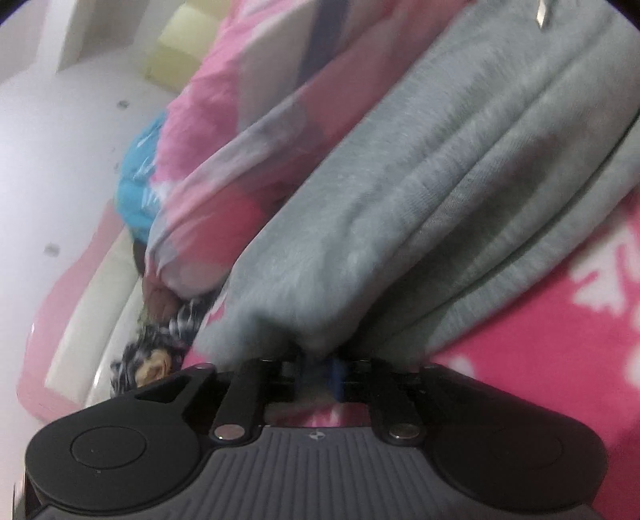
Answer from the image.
Which is at a greater distance from the camera, the surface at (132, 65) or the dark checked cloth seen at (160, 344)?
the surface at (132, 65)
Does the surface at (137, 307) lie beyond 510 mm of the camera? Answer yes or no.
yes
How far is the surface at (148, 131) from me, looking through this camera?
704 mm
I'd like the distance from the camera to the surface at (114, 311).
1007 mm
